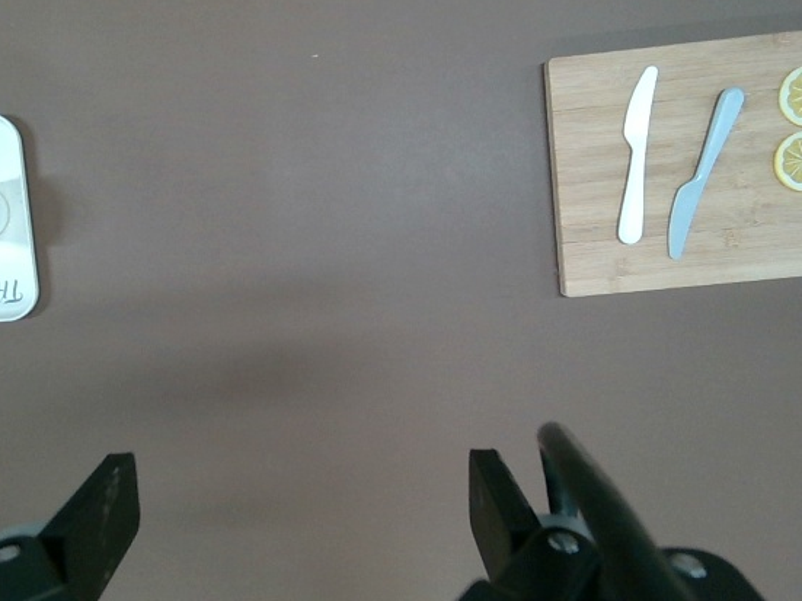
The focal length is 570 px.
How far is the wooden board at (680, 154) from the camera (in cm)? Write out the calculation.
Real size ≈ 23.7 cm
Edge pixels: (672, 46), (691, 285)
Size in the image = √((691 - 672)² + (285 - 46)²) = 240 px
Distance = focal length × real size / size in the image = 570 × 23.7 / 240 = 56.3 cm
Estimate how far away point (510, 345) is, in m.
0.585
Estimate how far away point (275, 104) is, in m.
0.578
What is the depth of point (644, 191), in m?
0.556
